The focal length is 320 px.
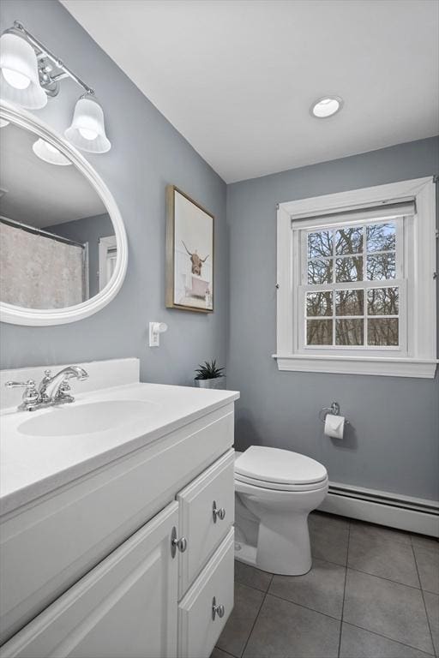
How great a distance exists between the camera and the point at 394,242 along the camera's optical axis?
2020 millimetres

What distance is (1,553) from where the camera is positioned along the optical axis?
1.39 ft

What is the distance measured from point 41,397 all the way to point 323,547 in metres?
1.66

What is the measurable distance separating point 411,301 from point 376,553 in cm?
143

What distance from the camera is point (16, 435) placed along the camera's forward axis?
2.31 ft

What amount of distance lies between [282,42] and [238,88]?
0.94ft

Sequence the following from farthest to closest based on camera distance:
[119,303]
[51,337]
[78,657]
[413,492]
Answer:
[413,492] → [119,303] → [51,337] → [78,657]

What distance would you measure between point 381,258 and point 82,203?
1785 millimetres

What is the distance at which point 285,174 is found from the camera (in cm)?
225

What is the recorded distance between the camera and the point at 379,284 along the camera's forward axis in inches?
80.1

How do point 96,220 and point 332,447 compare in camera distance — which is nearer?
point 96,220

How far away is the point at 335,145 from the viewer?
76.6 inches

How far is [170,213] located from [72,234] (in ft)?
2.10

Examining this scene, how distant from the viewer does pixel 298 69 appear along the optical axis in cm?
142

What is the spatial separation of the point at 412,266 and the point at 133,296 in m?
1.67

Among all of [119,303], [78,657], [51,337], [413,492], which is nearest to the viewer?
[78,657]

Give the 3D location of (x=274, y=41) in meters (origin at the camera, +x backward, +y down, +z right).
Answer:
(-1.28, -1.16, 0.22)

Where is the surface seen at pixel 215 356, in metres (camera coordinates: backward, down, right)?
(-2.24, 0.20, -0.03)

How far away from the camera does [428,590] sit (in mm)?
1425

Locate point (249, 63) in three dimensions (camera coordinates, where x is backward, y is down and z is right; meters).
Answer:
(-1.38, -1.16, 0.13)

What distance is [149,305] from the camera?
5.13 feet

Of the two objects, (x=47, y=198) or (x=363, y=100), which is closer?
(x=47, y=198)

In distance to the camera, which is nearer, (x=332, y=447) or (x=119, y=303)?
(x=119, y=303)
